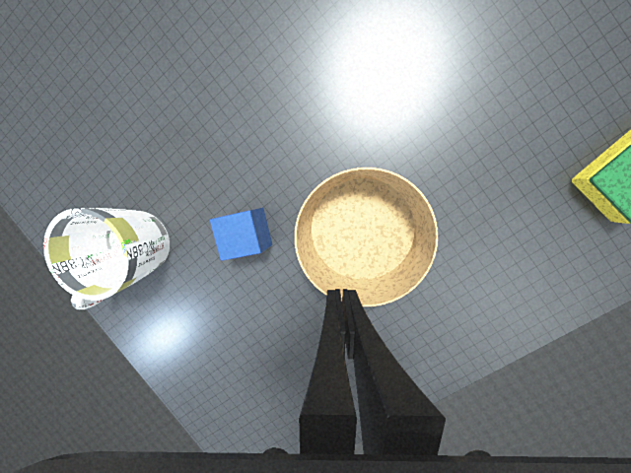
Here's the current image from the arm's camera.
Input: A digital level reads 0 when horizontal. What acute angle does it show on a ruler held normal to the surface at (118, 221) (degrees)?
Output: 3
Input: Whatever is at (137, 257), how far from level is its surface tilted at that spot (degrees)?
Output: 86
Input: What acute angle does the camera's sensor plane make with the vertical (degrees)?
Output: 78
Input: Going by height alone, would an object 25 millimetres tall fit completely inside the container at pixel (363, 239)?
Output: yes
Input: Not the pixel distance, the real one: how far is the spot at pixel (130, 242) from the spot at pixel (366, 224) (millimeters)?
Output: 227
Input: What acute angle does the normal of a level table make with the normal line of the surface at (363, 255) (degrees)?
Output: 0
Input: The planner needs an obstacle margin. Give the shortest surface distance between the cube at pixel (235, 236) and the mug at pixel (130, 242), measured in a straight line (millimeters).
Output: 71
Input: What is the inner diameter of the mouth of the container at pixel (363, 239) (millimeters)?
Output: 117
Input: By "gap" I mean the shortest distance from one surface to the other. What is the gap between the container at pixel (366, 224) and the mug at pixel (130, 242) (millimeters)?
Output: 153
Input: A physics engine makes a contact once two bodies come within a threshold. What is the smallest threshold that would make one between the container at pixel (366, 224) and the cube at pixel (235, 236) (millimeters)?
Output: 39
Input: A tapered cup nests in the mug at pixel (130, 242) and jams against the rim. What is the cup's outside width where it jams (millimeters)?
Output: 79
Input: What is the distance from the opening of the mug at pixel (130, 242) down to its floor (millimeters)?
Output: 63
